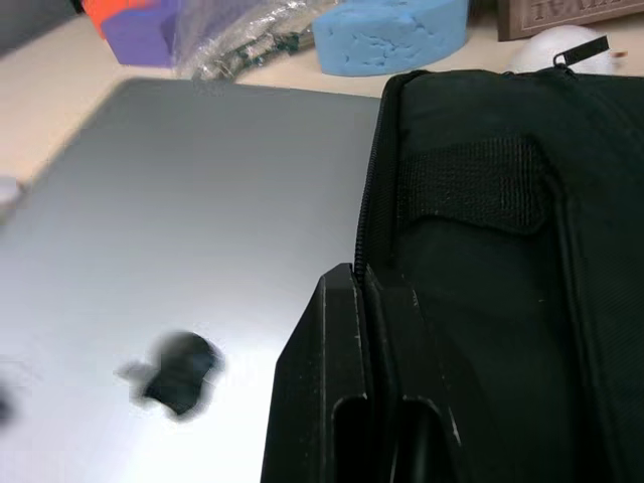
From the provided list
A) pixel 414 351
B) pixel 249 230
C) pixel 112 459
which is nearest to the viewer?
pixel 414 351

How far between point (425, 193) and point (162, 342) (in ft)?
0.337

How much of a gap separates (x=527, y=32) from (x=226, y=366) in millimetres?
413

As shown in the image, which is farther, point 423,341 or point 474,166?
point 474,166

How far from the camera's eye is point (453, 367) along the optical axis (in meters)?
0.063

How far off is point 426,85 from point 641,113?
0.091 m

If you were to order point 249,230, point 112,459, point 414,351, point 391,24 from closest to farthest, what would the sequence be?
1. point 414,351
2. point 112,459
3. point 249,230
4. point 391,24

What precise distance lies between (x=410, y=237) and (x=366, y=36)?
0.984ft

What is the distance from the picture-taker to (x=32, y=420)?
126mm

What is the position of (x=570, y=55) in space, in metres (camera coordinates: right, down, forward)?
(0.135, -0.100, 0.212)

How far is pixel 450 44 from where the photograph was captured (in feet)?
1.242

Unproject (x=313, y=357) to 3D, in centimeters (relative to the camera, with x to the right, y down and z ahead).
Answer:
(-0.1, 1.9, 6.4)

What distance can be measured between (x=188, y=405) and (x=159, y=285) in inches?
1.94

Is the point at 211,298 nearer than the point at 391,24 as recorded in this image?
Yes

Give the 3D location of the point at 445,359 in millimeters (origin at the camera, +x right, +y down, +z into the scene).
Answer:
(20, 19, 64)

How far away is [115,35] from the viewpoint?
45.7 centimetres

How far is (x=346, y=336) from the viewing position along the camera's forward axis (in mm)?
67

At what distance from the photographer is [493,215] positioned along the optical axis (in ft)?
0.412

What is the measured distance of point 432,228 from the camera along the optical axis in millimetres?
125

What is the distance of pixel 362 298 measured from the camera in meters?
0.084

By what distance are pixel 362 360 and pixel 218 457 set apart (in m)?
0.075

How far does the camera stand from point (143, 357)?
0.435 ft
